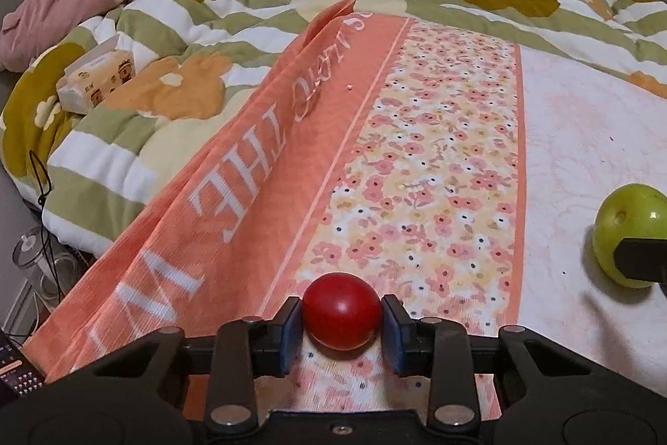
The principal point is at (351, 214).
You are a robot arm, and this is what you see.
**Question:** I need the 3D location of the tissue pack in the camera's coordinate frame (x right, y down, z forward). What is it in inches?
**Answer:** -16.9, -9.6, 21.0

